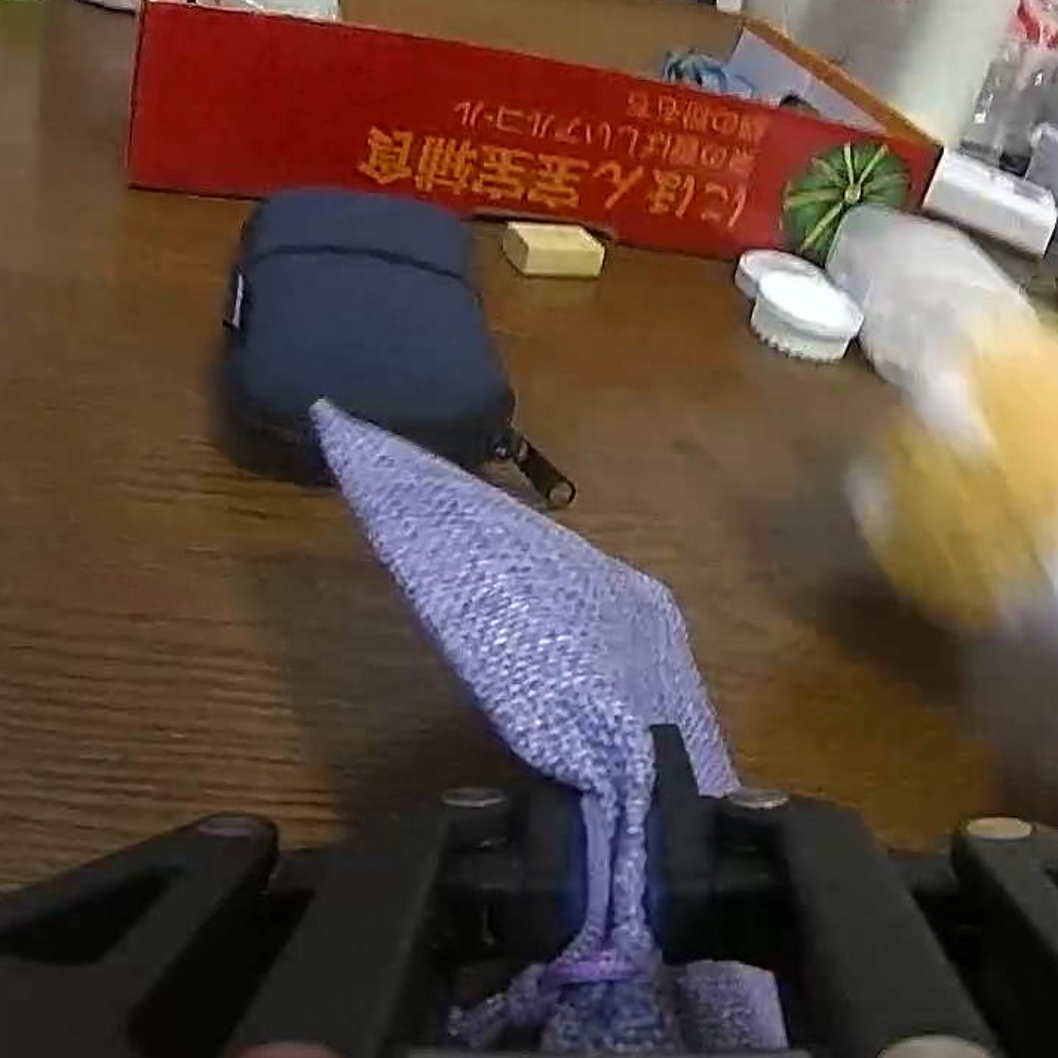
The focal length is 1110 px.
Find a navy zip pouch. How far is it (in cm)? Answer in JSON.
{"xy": [361, 328], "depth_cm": 26.9}
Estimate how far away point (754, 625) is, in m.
0.265
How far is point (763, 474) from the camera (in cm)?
32.5
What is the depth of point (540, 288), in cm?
38.8
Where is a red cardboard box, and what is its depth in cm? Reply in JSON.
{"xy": [509, 158], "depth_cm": 40.6}
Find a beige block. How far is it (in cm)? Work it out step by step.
Location: (557, 250)
Edges: (502, 248), (604, 254)
Size in pixels = √((604 - 502)² + (254 - 248)²) = 102 px
True size ≈ 3.7 cm
Depth = focal length · true size / size in pixels = 1110 · 3.7 / 102 = 40.3 cm
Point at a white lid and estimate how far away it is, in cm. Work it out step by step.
Location: (799, 321)
Edges: (759, 291), (852, 338)
Size in pixels = √((852 - 759)² + (338 - 291)²) = 104 px
True size ≈ 3.8 cm
Depth = focal length · true size / size in pixels = 1110 · 3.8 / 104 = 40.6 cm
